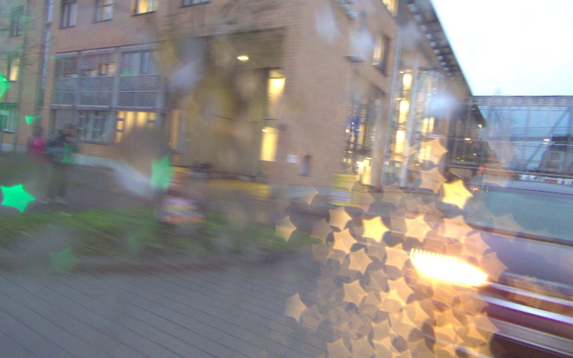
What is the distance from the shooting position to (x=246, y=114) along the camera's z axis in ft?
71.3

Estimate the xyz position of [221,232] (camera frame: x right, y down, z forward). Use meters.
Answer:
(-1.22, 0.97, 6.99)

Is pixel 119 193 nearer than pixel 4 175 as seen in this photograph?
Yes

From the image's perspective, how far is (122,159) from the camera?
19.8m

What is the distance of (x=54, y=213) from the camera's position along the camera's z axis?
7096 millimetres

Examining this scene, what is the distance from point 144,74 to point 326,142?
10151 millimetres

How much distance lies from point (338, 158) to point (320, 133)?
2.39 meters

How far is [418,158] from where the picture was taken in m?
38.3

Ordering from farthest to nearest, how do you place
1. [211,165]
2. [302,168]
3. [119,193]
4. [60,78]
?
[60,78], [211,165], [302,168], [119,193]

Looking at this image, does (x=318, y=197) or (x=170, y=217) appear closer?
(x=170, y=217)

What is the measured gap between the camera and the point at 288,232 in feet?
25.3

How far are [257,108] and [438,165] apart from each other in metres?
28.2

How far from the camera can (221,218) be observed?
8.67 m

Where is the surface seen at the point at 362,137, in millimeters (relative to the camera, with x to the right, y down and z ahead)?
(7509, -3944, 36050)

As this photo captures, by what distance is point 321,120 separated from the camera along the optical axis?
53.9 feet

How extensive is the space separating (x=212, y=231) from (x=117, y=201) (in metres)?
4.16

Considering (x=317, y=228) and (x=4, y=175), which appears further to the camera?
(x=4, y=175)

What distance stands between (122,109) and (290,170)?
1078 cm

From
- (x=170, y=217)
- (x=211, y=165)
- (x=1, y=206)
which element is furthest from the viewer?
(x=211, y=165)

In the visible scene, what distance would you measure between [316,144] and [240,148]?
22.8 feet

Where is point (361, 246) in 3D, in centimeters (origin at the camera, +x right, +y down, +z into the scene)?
(144, 125, 705)

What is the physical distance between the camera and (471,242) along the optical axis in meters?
3.01

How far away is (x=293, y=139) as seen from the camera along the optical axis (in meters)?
14.6
